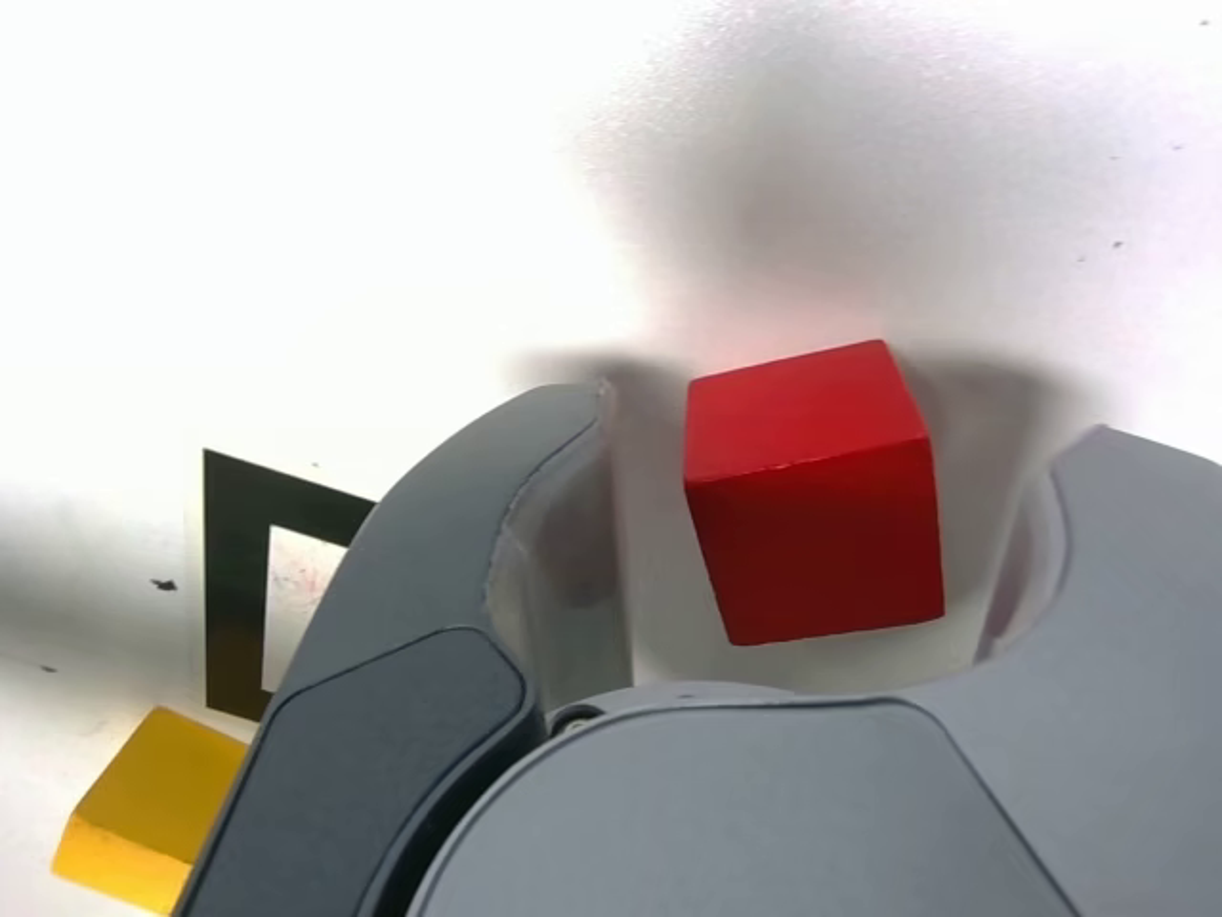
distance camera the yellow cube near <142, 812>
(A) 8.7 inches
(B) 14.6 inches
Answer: (A)
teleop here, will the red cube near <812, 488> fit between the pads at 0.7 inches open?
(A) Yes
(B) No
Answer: (B)
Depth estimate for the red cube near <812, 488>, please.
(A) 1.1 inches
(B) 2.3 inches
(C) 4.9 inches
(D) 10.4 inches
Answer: (C)
